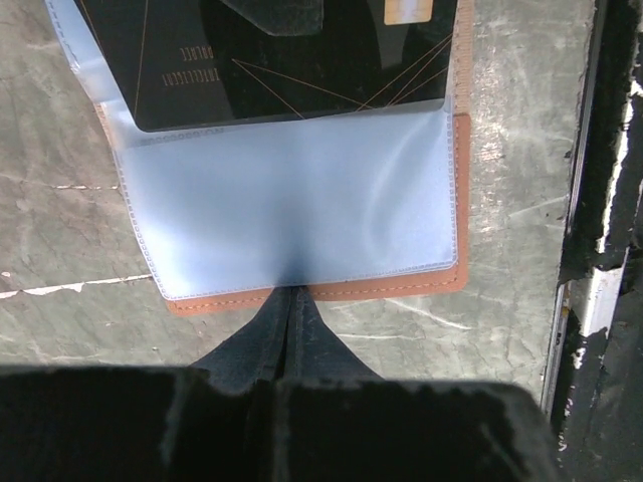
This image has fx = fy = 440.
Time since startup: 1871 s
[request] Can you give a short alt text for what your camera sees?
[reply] A dark gripper reaches the edge of a stitched holder on a scuffed surface.
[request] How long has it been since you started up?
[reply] 1871 seconds
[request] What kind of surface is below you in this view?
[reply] A worn, scratched grey surface
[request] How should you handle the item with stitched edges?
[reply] Grip it gently by the edge, without creasing it
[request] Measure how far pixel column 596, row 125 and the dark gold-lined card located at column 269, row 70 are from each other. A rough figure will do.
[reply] My estimate is 9 centimetres.
